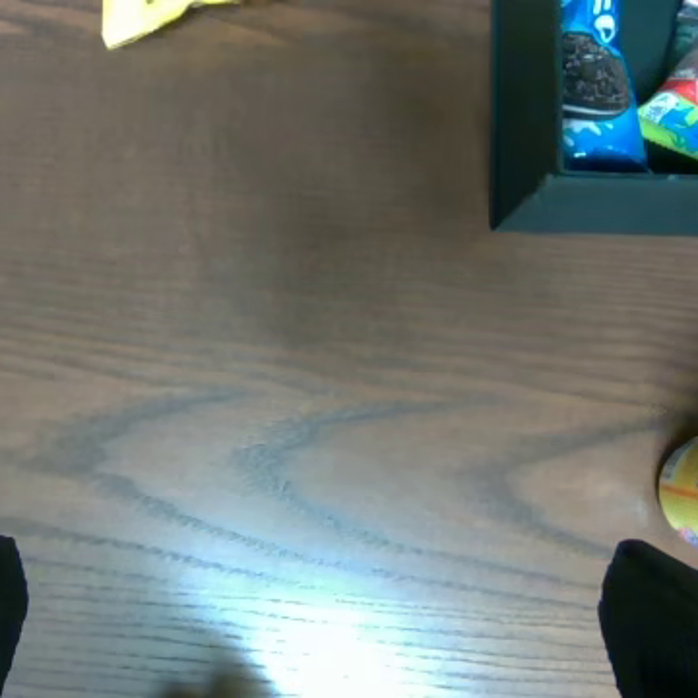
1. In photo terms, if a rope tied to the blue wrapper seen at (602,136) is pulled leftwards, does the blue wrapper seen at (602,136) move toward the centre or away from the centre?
toward the centre
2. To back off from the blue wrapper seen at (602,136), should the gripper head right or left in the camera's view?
left
